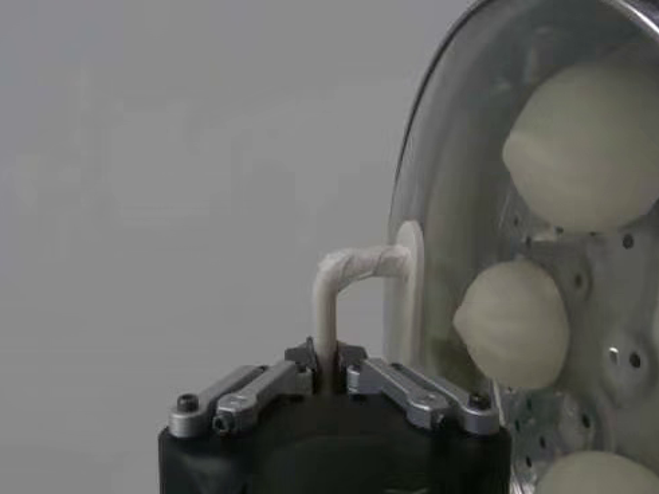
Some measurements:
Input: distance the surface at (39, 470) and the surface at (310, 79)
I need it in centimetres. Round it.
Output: Approximately 54 centimetres.
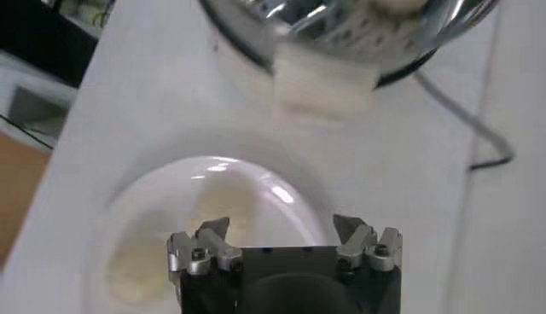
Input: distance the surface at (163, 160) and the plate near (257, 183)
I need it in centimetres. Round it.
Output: Approximately 13 centimetres.
